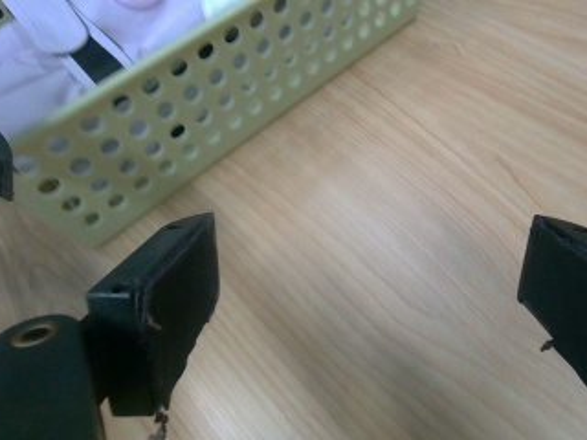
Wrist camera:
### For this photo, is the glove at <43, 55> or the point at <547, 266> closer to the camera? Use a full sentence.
For the glove at <43, 55> versus the point at <547, 266>, closer to the camera is the point at <547, 266>.

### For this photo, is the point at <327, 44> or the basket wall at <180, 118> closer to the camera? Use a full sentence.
For the point at <327, 44> versus the basket wall at <180, 118>, closer to the camera is the basket wall at <180, 118>.

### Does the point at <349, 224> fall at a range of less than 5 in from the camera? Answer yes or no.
No.

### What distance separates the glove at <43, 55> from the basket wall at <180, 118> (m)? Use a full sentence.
distance from the glove at <43, 55> to the basket wall at <180, 118> is roughly 0.075 m

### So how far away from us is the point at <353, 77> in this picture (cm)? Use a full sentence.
From the viewpoint of this photo, the point at <353, 77> is 26.2 cm away.

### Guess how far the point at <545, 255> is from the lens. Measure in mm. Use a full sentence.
In camera coordinates, the point at <545, 255> has a depth of 84 mm.

